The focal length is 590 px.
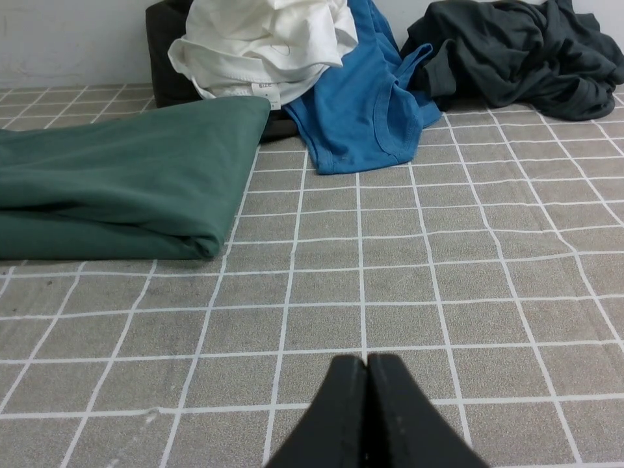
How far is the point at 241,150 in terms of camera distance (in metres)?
0.507

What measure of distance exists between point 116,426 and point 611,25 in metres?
0.731

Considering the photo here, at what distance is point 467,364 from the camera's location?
12.83 inches

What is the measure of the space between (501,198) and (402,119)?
0.141 meters

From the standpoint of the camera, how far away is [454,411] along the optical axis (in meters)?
0.299

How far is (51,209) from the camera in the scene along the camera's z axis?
434mm

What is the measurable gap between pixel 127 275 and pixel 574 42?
0.526 m

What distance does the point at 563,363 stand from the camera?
1.056 ft

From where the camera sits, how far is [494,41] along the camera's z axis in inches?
24.42

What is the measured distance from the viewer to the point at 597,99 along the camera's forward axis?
61.4 centimetres

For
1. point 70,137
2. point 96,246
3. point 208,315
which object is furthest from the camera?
point 70,137

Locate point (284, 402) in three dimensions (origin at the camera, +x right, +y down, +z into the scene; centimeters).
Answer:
(-1.5, 8.9, 31.2)

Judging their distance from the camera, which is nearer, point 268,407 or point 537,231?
point 268,407

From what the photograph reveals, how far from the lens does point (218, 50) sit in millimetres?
582

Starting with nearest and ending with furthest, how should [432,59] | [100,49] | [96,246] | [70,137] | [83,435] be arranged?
[83,435], [96,246], [70,137], [432,59], [100,49]

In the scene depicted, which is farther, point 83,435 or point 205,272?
point 205,272

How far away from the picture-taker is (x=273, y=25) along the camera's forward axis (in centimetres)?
58.2

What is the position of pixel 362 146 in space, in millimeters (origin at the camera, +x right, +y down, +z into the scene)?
(48, -84, 565)

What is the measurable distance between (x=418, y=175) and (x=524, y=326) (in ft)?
0.691

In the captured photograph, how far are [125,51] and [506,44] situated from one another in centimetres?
46.3

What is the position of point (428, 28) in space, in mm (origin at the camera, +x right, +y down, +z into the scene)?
(130, -229, 657)

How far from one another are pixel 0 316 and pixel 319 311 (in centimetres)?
20.6

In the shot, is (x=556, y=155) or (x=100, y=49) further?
(x=100, y=49)
